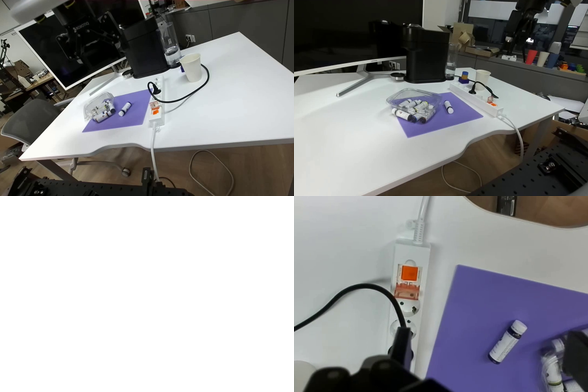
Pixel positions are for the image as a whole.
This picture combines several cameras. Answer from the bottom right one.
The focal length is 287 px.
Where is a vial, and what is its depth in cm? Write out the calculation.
Pixel: (506, 342)
Opposite edges: (492, 361), (522, 322)
Apparent span = √((522 − 492)² + (361 − 322)²) = 49 px
Actual span ≈ 8.3 cm
Distance from the camera = focal length × actual span / apparent span = 287 × 8.3 / 49 = 48.6 cm
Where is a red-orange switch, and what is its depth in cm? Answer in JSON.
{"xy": [409, 273], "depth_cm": 39.5}
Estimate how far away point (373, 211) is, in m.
0.392
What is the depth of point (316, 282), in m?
0.434
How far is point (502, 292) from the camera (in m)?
0.448
